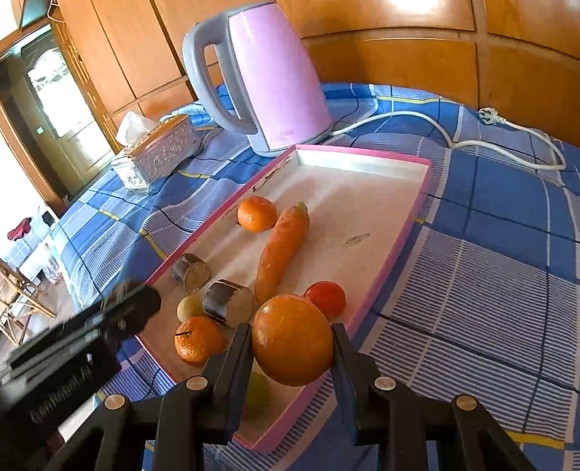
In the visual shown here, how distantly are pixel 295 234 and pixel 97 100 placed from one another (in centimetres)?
251.7

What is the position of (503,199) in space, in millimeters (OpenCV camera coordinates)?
(229, -44, 232)

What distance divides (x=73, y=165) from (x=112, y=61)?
10.246ft

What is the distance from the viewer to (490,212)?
230mm

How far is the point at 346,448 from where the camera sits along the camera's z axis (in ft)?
0.414

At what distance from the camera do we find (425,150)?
1.001 ft

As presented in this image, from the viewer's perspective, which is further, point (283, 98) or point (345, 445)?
point (283, 98)

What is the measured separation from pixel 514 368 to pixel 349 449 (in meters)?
0.125

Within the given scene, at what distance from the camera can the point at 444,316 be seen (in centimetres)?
17.2

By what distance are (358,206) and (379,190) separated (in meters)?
0.033

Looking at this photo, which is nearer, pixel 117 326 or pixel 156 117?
pixel 117 326

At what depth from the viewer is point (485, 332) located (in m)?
0.152

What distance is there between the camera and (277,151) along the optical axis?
408mm

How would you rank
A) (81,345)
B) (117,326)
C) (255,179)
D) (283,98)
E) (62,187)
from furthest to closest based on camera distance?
1. (62,187)
2. (283,98)
3. (255,179)
4. (117,326)
5. (81,345)

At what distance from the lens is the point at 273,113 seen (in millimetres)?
367

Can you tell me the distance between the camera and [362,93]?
0.463 metres

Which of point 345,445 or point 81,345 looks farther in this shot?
point 345,445

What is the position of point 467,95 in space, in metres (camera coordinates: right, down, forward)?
(0.307, -0.252, 0.368)

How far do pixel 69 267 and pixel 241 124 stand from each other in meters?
0.438

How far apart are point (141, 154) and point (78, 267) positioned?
0.779 ft

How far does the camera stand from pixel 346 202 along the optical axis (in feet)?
0.939

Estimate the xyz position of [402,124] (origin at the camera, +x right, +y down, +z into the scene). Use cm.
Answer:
(17.5, -17.8, 38.7)

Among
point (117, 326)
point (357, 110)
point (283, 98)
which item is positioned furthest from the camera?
point (357, 110)
